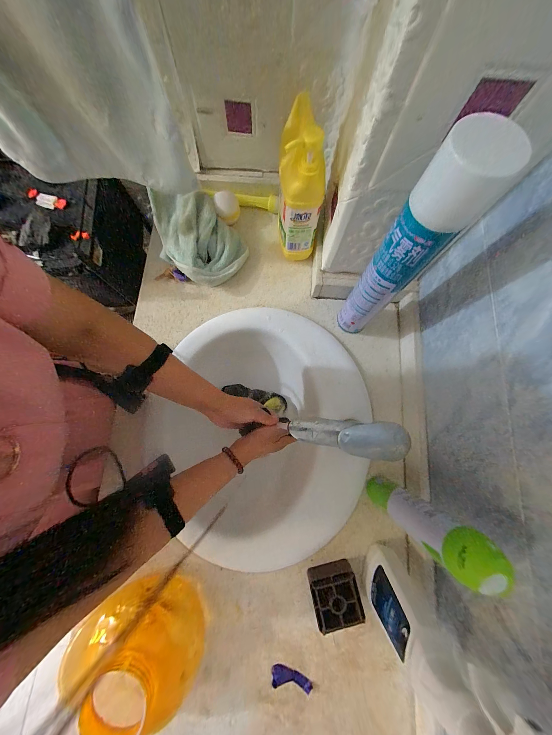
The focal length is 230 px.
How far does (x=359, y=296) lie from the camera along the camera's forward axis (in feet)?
1.268

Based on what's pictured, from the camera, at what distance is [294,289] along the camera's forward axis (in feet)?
1.744

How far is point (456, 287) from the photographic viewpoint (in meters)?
0.377

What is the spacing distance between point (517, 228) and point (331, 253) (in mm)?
242

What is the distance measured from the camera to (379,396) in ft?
1.620

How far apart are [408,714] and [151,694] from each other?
42.9 cm

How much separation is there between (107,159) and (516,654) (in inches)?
32.99

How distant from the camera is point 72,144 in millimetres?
355

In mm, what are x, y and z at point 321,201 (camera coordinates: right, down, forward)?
(75, -274, 384)

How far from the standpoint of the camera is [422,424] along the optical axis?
430 millimetres

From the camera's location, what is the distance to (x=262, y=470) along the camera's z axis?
0.508 metres

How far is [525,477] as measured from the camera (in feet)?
0.838

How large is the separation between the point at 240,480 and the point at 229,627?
23.2 centimetres

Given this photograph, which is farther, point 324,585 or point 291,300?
point 291,300

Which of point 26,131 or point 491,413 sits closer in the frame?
point 491,413

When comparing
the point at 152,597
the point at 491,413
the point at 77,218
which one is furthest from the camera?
the point at 77,218

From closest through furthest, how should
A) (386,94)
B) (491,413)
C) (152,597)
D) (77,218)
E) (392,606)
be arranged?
(386,94) → (491,413) → (392,606) → (152,597) → (77,218)

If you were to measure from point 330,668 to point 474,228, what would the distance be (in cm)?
76.2

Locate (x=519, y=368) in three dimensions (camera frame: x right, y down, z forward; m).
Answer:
(0.280, 0.002, 0.269)

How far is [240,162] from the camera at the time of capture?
506 millimetres

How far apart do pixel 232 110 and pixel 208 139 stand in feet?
0.249

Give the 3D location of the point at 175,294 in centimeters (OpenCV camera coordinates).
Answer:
(-22.4, -16.3, 52.3)
